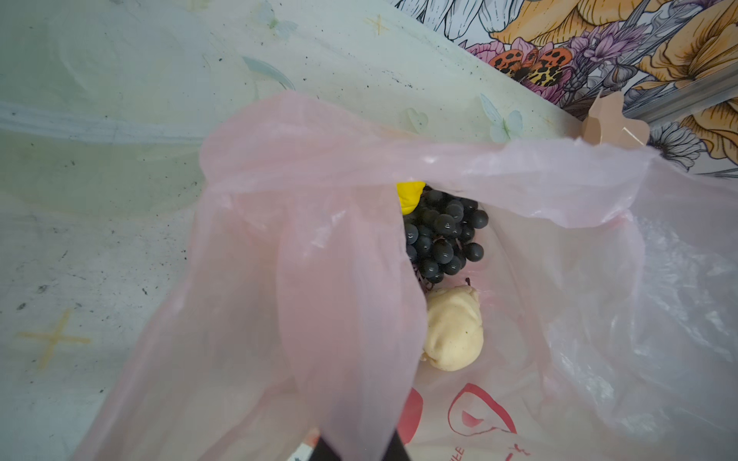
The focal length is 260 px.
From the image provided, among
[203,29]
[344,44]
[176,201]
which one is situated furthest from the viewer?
[344,44]

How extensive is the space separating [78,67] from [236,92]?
0.108 meters

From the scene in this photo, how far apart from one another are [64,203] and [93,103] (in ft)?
0.245

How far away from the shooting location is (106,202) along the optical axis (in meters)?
0.182

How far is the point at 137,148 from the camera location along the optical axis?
198 mm

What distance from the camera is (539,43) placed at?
43.4 cm

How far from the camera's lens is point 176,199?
201 mm

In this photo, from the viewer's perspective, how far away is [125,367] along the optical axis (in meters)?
0.164

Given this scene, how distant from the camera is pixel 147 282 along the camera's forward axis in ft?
0.595

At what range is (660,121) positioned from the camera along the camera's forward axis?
1.789ft

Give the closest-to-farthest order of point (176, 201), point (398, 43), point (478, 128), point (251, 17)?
1. point (176, 201)
2. point (251, 17)
3. point (398, 43)
4. point (478, 128)

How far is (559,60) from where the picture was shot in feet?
1.513

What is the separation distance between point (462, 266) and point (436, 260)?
28mm

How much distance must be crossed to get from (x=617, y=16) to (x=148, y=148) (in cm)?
63.2

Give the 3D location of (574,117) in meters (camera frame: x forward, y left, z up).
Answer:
(0.556, -0.463, 0.210)

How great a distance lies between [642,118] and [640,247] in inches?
25.48

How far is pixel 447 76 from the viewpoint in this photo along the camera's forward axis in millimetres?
394

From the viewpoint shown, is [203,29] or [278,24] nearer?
[203,29]

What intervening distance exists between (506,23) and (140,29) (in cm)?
47.6

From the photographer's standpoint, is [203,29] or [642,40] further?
[642,40]

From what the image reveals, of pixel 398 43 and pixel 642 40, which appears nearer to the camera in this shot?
pixel 398 43

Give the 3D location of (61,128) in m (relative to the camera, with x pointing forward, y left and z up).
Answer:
(0.182, 0.210, 0.062)

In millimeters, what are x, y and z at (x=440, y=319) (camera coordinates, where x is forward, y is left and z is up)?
(217, -68, -76)
